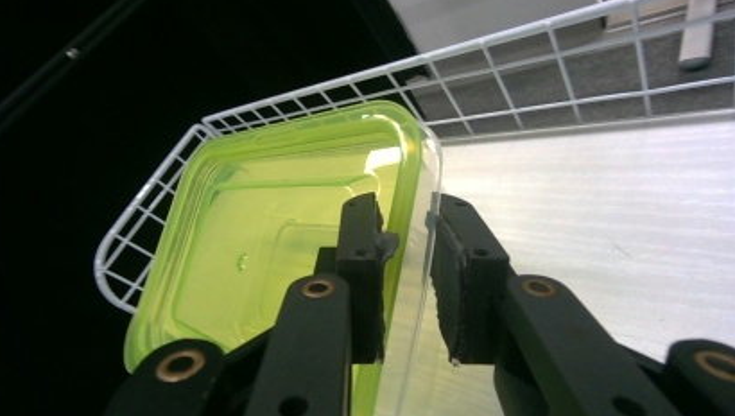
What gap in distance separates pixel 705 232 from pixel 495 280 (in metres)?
0.086

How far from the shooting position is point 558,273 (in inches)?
5.24

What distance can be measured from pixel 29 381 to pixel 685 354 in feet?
4.253

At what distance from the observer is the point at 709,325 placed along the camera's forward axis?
103mm

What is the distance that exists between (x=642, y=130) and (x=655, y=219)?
0.041 m

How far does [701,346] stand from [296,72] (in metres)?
1.399

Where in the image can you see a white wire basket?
(529, 38)

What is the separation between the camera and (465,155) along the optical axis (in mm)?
194

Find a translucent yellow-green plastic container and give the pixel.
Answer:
(260, 250)

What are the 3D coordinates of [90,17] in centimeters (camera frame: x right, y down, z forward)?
(-69.4, -47.9, 96.7)

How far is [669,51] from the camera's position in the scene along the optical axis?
3.902 feet

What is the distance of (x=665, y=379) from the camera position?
5.6 centimetres

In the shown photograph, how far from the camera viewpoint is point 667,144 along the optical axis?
0.451ft

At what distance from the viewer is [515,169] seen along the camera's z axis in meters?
0.171

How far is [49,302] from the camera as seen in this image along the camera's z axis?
3.136ft

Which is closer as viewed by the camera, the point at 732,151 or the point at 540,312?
the point at 540,312

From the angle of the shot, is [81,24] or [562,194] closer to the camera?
[562,194]

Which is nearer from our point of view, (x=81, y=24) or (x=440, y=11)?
(x=81, y=24)

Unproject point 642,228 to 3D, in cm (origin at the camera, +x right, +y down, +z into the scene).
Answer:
(9.0, 0.7, 12.6)
